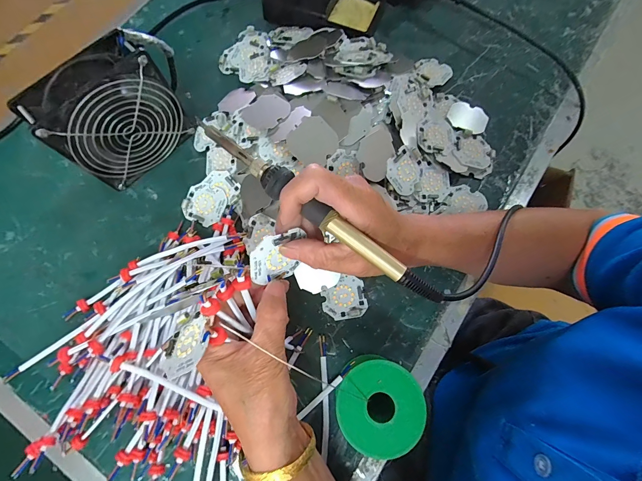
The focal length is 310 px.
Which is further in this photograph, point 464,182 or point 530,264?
point 464,182

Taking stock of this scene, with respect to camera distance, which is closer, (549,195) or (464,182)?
(464,182)

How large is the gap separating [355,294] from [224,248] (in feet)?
0.483

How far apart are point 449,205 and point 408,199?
0.050m

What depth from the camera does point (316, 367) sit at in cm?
31.0

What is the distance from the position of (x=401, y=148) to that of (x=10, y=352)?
18.27 inches

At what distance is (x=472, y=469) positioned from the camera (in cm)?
24.4

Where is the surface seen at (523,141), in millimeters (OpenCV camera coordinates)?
(248, -121, 375)

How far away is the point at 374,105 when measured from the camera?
33.7 centimetres

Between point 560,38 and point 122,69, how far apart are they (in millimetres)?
531

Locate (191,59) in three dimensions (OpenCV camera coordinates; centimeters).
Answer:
(-17.6, -24.7, 41.7)

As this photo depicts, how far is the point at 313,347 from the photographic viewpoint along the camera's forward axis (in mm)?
317

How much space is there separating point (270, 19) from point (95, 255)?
0.380m

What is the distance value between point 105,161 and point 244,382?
267 millimetres

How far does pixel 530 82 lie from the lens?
395 mm

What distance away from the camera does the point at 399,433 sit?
0.757 ft

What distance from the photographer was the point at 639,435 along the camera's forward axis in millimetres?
175

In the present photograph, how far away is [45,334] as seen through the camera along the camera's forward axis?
32.2cm

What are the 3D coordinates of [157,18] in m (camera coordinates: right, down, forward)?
(-0.234, -0.317, 0.438)

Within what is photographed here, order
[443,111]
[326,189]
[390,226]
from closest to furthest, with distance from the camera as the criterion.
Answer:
[326,189]
[390,226]
[443,111]

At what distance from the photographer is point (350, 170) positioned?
324mm

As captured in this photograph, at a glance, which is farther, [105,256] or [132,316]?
[105,256]

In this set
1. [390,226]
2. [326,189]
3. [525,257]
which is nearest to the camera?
[326,189]
